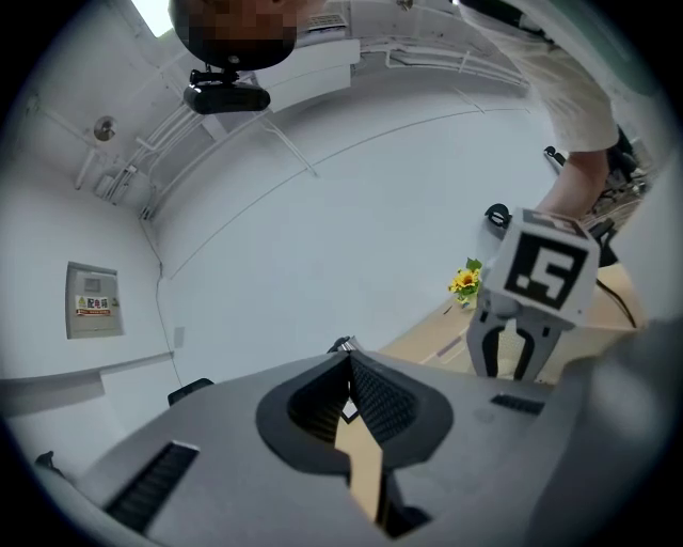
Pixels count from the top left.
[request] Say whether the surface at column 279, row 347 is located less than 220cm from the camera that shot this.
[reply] yes
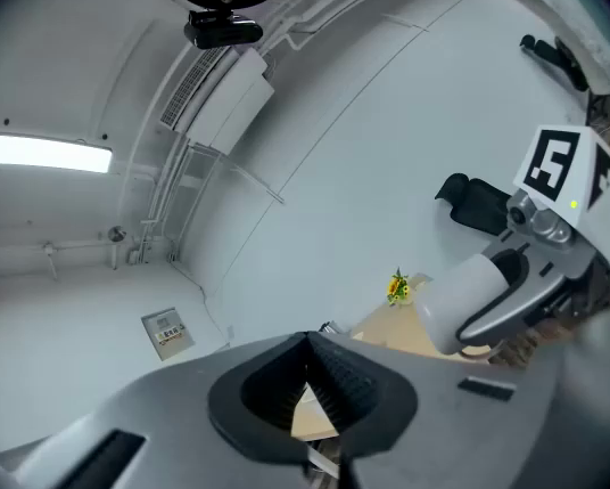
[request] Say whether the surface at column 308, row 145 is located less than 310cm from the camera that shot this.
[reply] yes
